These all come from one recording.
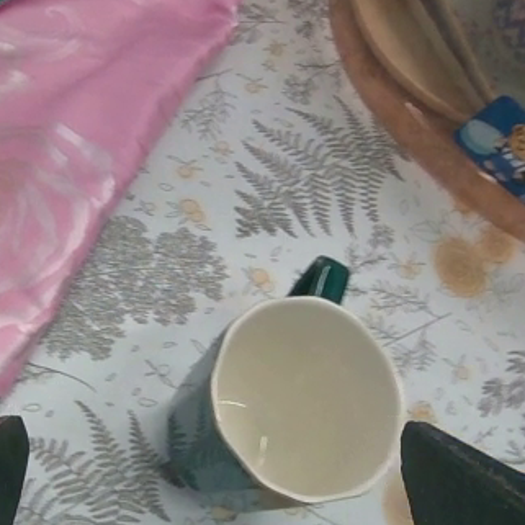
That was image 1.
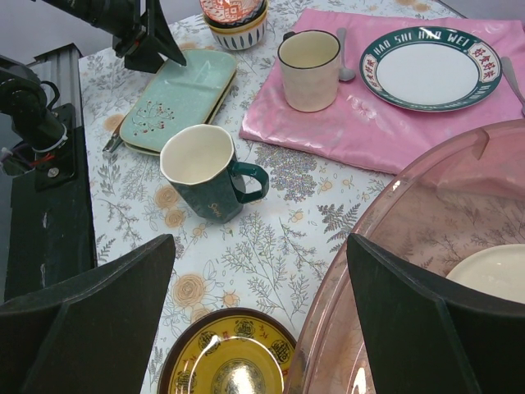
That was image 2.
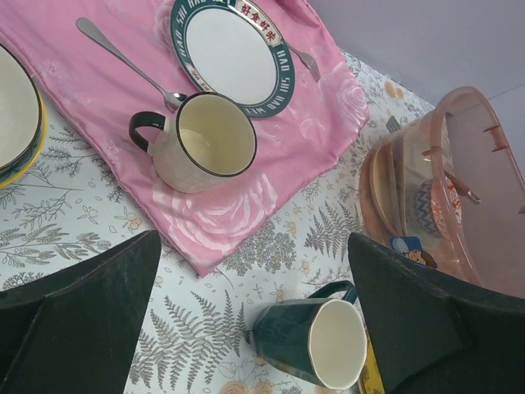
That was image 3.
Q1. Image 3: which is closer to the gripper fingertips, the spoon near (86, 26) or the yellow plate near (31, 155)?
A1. the yellow plate

